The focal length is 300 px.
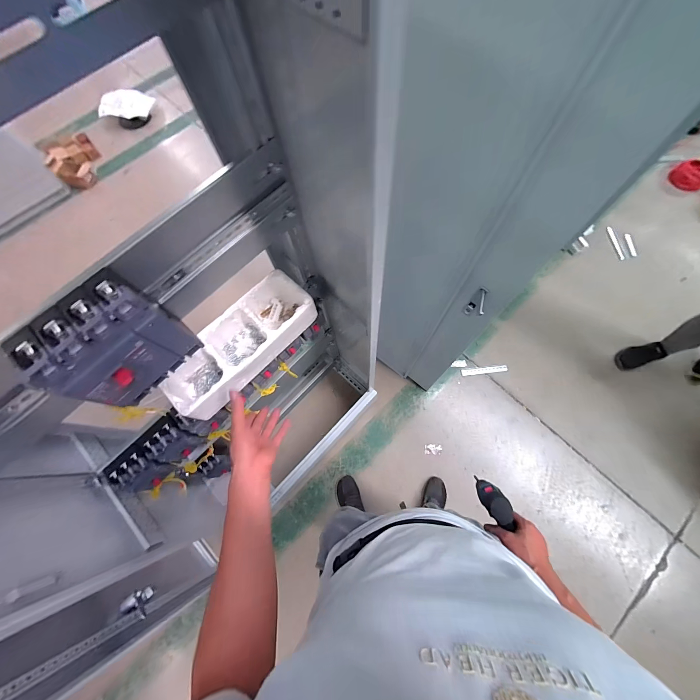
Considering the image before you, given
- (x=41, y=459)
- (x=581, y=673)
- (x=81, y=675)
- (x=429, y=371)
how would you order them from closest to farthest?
(x=581, y=673)
(x=81, y=675)
(x=41, y=459)
(x=429, y=371)

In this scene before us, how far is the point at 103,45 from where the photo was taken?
0.255 m

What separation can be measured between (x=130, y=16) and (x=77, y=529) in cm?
80.8

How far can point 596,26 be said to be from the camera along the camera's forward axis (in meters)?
0.436

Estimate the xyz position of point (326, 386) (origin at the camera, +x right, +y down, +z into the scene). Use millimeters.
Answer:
(-120, 186, 1537)

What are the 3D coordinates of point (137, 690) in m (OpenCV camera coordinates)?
(-0.865, 1.388, 1.212)

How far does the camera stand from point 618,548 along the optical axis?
49.93 inches

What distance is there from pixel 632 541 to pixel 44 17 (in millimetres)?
2059

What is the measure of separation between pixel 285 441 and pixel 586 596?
143.9 centimetres

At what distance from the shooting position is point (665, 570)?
1.237 m

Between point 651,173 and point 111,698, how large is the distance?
3768 millimetres

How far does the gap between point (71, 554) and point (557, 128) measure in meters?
1.222

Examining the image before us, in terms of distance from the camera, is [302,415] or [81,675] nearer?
[81,675]

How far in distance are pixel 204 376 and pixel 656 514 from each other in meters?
1.918

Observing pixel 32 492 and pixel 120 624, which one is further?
pixel 120 624

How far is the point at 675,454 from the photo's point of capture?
1.361 meters

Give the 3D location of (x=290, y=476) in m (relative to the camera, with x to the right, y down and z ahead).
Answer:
(-0.254, 0.539, 1.268)

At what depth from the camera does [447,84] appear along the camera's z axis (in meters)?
0.615

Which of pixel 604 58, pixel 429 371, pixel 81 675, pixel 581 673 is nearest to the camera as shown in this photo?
pixel 581 673

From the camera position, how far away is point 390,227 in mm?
876

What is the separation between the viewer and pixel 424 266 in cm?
94.4

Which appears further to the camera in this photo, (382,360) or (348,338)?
(382,360)

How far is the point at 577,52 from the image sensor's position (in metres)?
0.464
